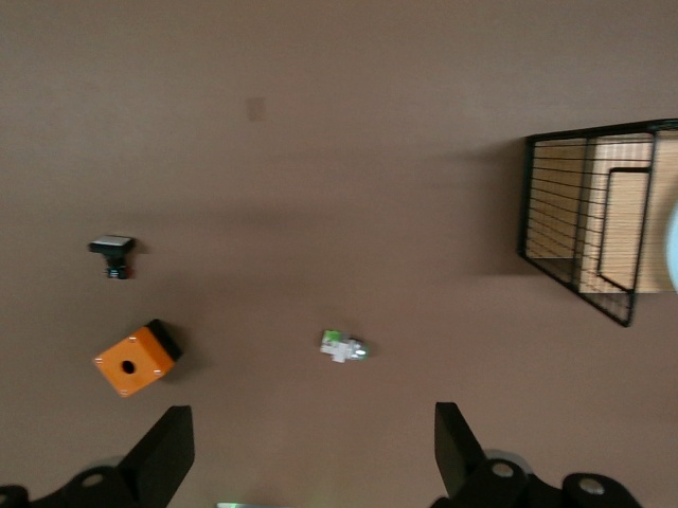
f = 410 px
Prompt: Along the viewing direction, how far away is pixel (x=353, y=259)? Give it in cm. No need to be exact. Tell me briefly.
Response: Its depth is about 58 centimetres.

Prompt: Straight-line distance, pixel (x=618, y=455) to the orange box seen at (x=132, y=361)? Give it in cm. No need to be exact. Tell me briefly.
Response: Looks like 73 centimetres.

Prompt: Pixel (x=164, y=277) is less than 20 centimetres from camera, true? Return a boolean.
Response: false

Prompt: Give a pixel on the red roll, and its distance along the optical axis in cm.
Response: This image doesn't seem to have a red roll in it.

